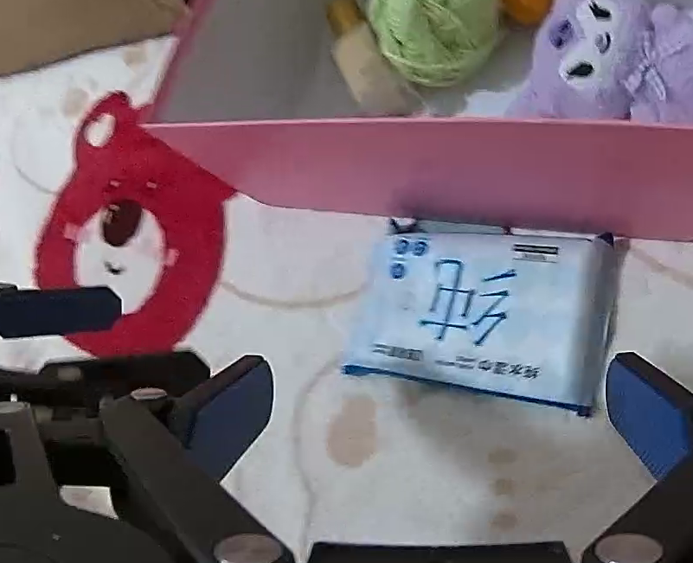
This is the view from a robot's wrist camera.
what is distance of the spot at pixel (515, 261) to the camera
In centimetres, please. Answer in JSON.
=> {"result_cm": 30}
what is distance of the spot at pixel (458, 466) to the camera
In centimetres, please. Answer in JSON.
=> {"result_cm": 29}
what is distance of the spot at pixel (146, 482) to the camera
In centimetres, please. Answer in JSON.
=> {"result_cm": 7}
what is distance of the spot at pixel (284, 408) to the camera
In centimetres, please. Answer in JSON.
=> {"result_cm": 35}
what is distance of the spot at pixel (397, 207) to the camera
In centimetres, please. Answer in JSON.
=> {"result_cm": 34}
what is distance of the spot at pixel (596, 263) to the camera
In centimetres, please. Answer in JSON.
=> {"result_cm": 28}
